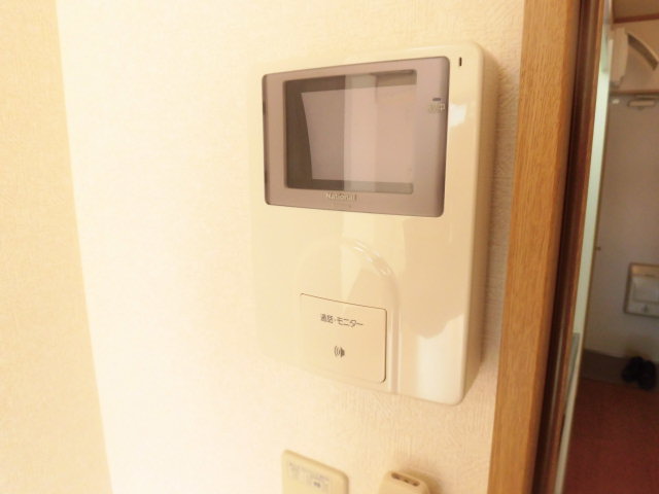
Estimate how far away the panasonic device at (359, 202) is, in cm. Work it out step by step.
Opposite edges: (388, 51), (386, 392)
Physical size ≈ 22.6 cm
Size in pixels = √((388 - 386)² + (392 - 51)²) = 341 px
Focal length ≈ 460 px
Depth = focal length · physical size / size in pixels = 460 · 22.6 / 341 = 30.5 cm
